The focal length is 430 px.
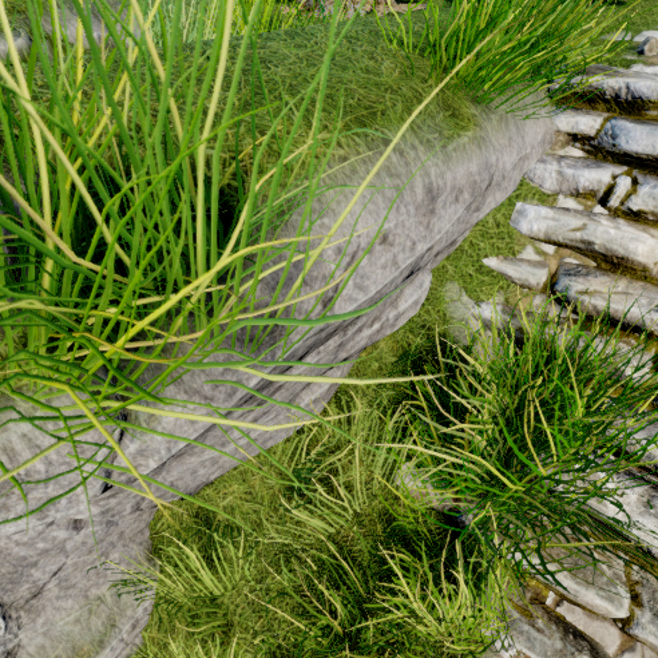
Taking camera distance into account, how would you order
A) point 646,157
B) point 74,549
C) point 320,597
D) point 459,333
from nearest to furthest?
point 74,549 < point 320,597 < point 459,333 < point 646,157

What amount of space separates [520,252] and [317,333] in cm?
190

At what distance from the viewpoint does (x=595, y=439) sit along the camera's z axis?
2105 mm

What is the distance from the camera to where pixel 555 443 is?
193 cm

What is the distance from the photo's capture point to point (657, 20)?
3.85 m

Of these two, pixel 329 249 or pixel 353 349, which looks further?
pixel 353 349

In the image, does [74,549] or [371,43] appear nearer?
[74,549]

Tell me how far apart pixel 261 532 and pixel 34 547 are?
3.47 ft

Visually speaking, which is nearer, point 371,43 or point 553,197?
point 371,43

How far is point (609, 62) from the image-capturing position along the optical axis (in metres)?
3.44

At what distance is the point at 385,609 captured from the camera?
81.8 inches

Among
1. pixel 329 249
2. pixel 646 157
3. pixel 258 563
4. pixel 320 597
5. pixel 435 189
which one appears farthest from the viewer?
pixel 646 157

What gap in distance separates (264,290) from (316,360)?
0.60m

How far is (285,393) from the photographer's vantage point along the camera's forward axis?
6.14 feet

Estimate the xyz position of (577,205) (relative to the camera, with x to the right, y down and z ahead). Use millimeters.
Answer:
(1597, -789, 2868)

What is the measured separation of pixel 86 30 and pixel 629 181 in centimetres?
304

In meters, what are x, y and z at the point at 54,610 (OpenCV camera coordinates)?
(-1.27, 1.30, 1.86)

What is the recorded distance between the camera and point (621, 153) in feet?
9.48

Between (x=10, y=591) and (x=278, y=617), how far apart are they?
3.94 ft

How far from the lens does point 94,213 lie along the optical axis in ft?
2.47

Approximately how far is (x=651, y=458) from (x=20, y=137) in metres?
2.72

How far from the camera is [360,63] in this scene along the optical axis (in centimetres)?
203

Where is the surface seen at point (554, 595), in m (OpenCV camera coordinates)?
(1.13, 1.34, 2.11)
